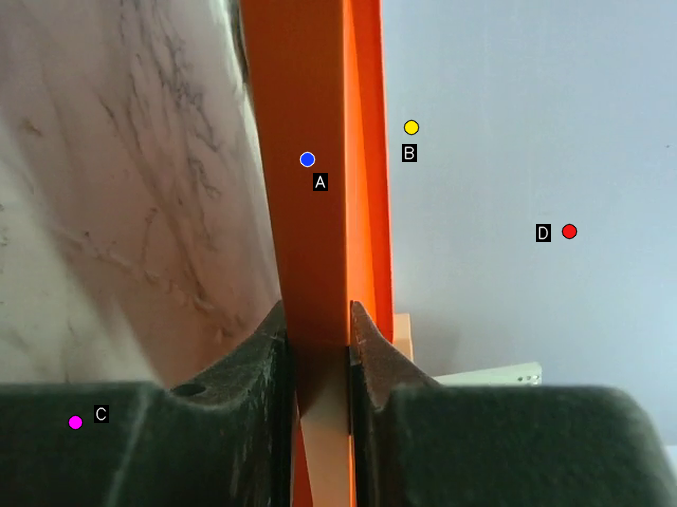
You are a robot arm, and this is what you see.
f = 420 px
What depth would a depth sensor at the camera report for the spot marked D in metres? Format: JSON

{"result_m": 0.706}

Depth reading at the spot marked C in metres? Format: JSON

{"result_m": 0.032}

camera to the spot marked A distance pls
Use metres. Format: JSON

{"result_m": 0.077}

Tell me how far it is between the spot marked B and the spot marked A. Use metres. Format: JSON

{"result_m": 0.643}

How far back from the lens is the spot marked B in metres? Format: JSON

{"result_m": 0.678}

